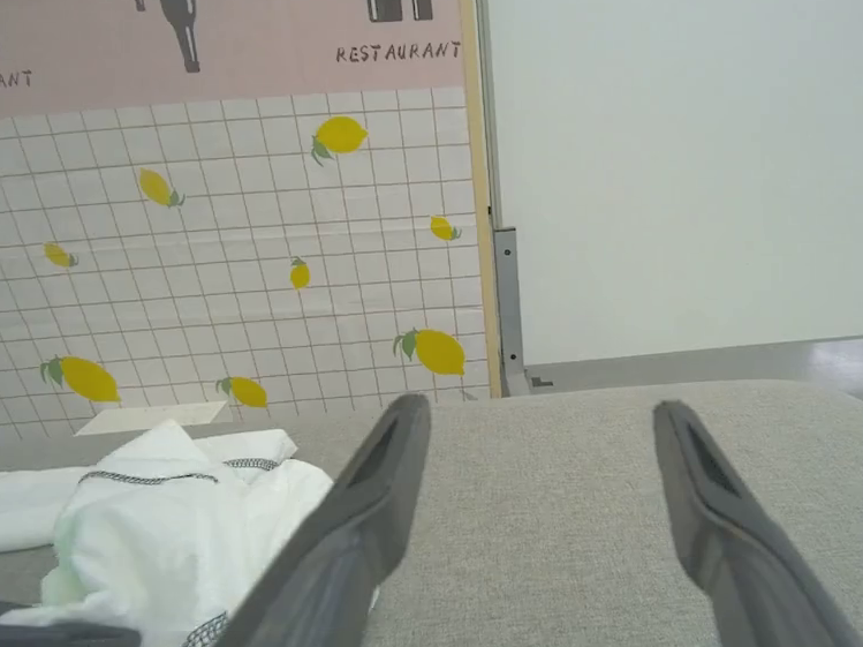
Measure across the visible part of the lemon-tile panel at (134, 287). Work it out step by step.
True size ≈ 47.5 cm
Edge pixels: (115, 110), (147, 402)
Apparent size = sqrt((147 - 115)^2 + (402 - 110)^2) = 294 px
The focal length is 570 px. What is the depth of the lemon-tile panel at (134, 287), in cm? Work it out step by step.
Depth = focal length * true size / apparent size = 570 * 47.5 / 294 = 92.1 cm
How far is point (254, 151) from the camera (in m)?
0.837
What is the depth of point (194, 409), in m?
0.963
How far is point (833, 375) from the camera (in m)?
1.272
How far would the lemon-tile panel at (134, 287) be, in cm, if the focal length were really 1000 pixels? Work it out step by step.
Depth = focal length * true size / apparent size = 1000 * 47.5 / 294 = 161.6 cm
